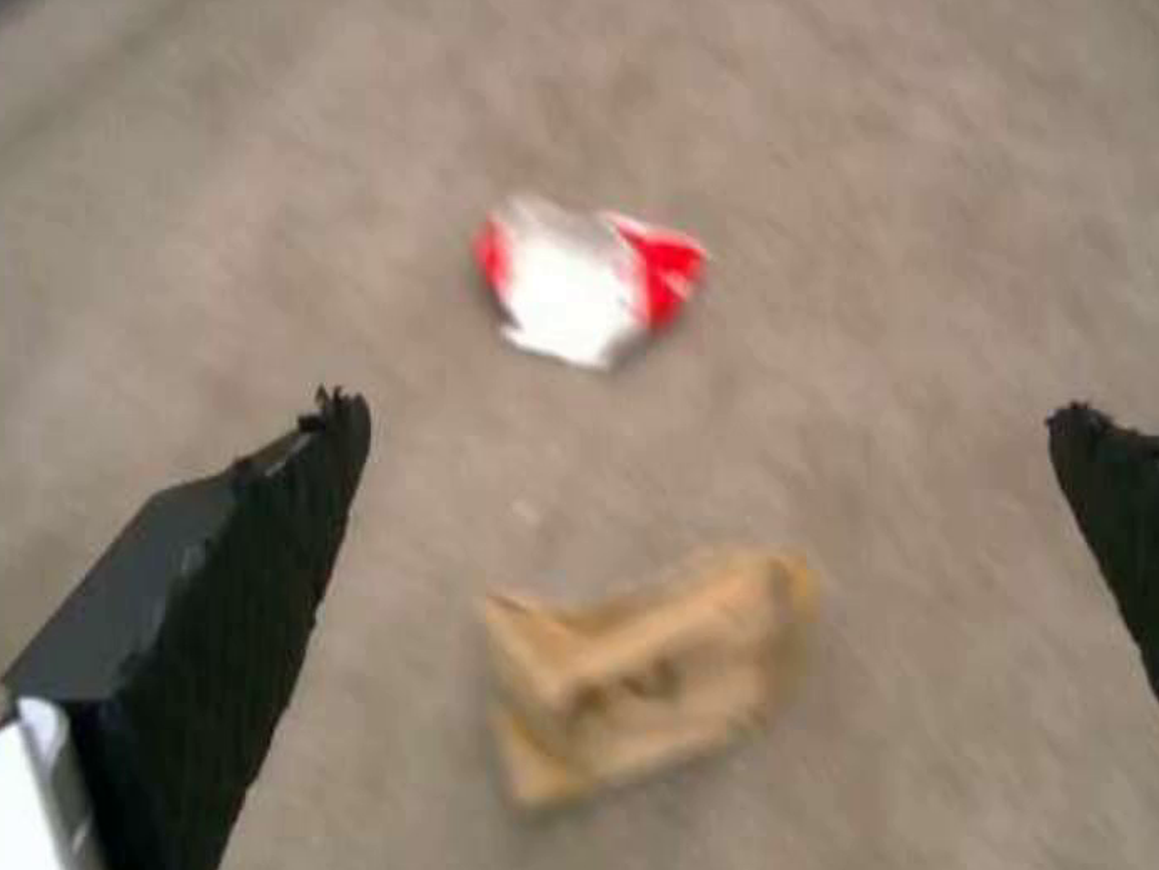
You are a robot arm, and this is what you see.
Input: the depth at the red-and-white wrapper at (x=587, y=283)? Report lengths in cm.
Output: Estimated at 57.3 centimetres.
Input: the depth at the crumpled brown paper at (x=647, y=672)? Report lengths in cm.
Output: Estimated at 39.5 centimetres.
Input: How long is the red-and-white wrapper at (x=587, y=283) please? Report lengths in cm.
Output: Estimated 15.2 centimetres.
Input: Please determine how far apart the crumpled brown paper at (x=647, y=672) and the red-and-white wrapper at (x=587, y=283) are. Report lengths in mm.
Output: I get 246 millimetres.
